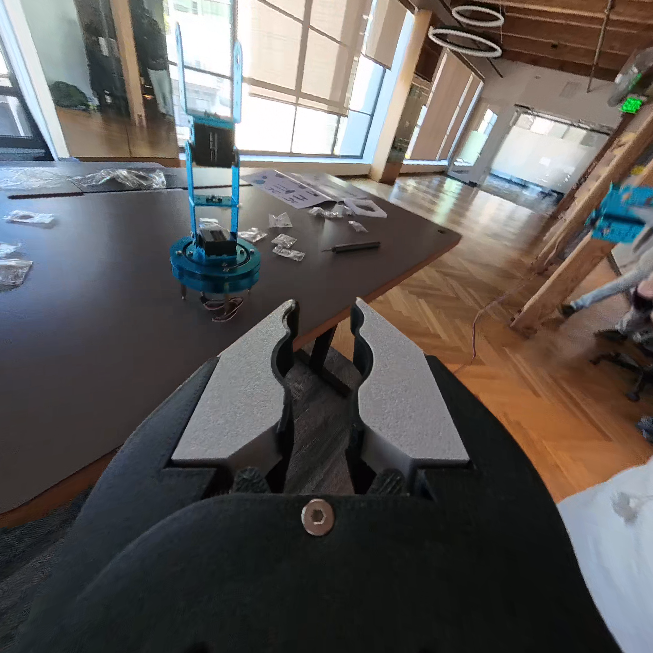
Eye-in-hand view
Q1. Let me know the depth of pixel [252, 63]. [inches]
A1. 142.7 in.

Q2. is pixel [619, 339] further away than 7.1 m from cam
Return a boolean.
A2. False

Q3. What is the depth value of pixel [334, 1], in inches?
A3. 155.2 in.

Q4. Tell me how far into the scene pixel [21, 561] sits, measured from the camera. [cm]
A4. 87.6 cm.

